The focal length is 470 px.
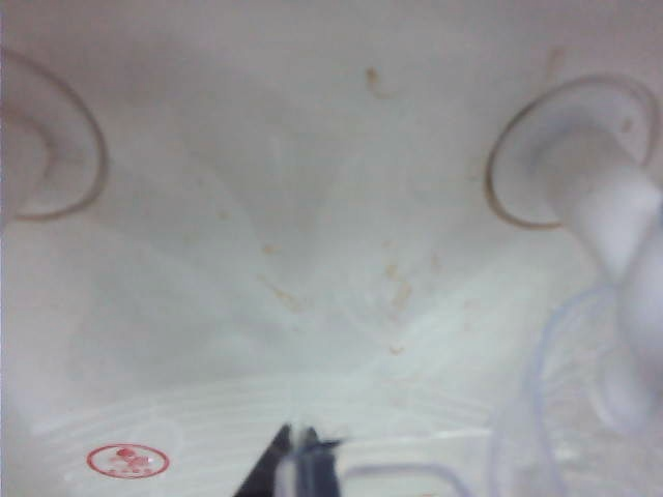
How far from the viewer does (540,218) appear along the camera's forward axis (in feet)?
0.347

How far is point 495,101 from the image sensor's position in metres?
0.086

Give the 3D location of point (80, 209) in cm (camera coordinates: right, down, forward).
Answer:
(-4.9, -0.8, 8.9)

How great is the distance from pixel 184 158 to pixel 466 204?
0.189 feet

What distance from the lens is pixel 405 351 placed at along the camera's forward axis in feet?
0.433

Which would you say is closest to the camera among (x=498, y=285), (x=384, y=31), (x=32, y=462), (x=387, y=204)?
(x=384, y=31)

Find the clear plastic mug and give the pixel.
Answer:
(565, 415)

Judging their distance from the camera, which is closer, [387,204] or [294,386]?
[387,204]

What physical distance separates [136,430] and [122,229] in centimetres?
7.5

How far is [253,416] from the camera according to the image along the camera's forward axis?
5.61 inches

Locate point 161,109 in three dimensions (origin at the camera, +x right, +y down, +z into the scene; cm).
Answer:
(-3.0, -2.4, 7.9)

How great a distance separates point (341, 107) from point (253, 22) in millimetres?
20

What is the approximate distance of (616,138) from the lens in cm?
9.3

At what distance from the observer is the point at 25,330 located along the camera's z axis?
10.7 centimetres

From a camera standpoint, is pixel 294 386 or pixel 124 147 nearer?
pixel 124 147

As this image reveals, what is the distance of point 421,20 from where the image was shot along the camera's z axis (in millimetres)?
75

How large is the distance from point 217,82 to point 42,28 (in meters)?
0.026

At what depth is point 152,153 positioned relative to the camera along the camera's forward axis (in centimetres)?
8.4

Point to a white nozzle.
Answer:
(622, 238)
